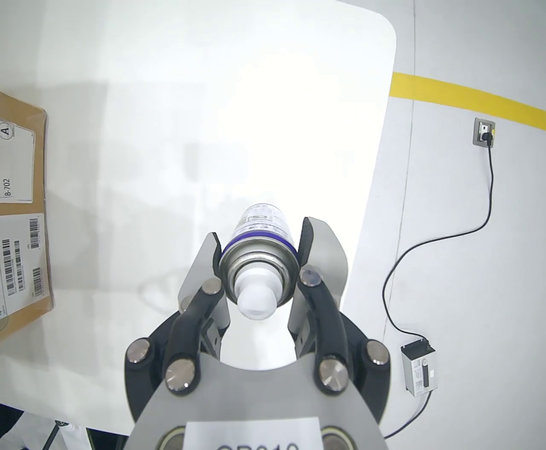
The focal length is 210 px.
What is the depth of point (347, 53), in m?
0.21
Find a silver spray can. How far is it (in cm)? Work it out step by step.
Location: (258, 261)
Edge pixels: (221, 273), (296, 250)
Size in the image = √((296 - 221)² + (273 - 250)²) = 78 px
Actual size ≈ 3.8 cm
Distance = focal length × actual size / size in the image = 210 × 3.8 / 78 = 10.2 cm
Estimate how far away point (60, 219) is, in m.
0.22
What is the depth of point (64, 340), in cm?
24.7
